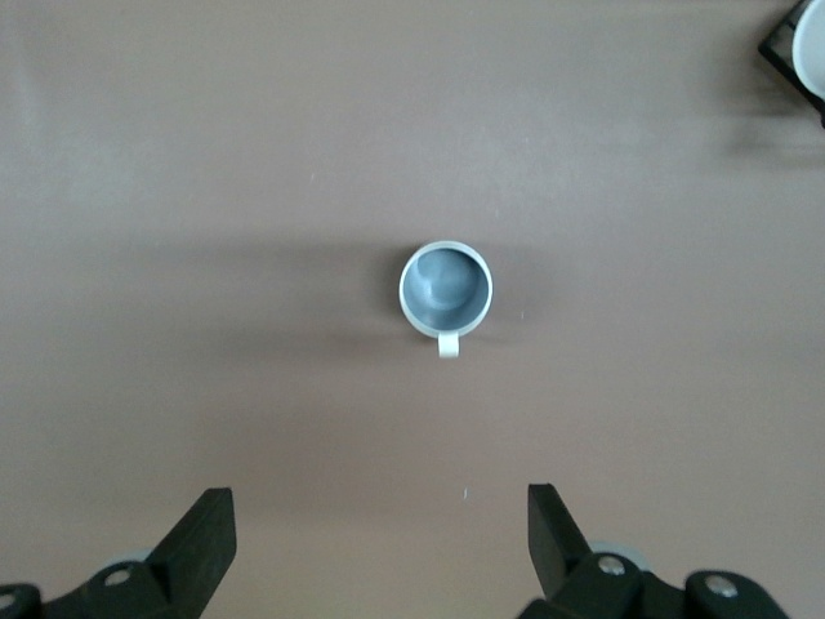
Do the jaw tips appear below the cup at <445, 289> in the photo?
yes

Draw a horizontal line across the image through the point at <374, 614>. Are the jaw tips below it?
no

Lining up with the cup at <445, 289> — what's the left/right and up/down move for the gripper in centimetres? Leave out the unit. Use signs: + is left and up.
[-4.4, 4.1]

